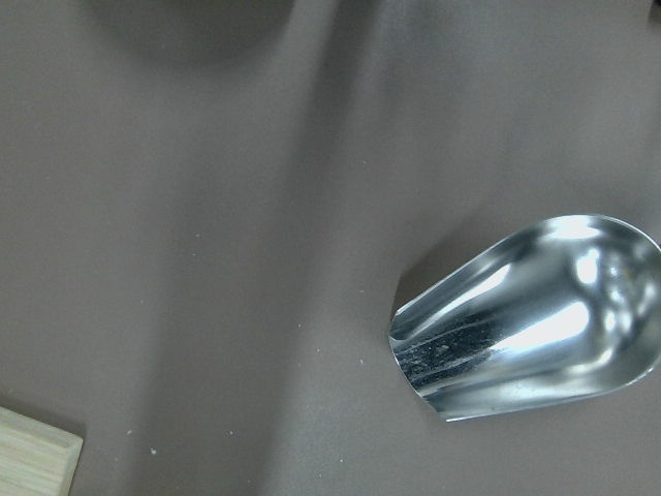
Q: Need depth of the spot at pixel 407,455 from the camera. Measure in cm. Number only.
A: 29.1
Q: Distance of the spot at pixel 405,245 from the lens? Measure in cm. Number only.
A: 28.4
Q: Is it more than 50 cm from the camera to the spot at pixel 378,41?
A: nope
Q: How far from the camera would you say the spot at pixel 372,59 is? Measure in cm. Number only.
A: 27.8
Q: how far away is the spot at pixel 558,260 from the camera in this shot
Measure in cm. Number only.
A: 26.2
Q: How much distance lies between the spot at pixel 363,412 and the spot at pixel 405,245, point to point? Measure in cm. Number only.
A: 10.5
